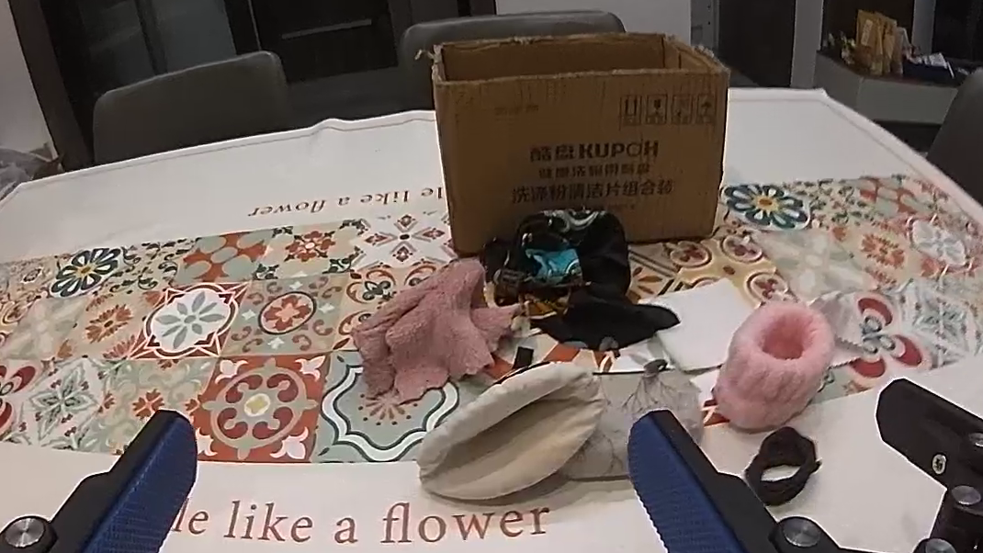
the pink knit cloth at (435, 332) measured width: 3.7 inches
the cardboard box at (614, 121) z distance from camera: 15.5 inches
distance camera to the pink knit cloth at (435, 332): 14.3 inches
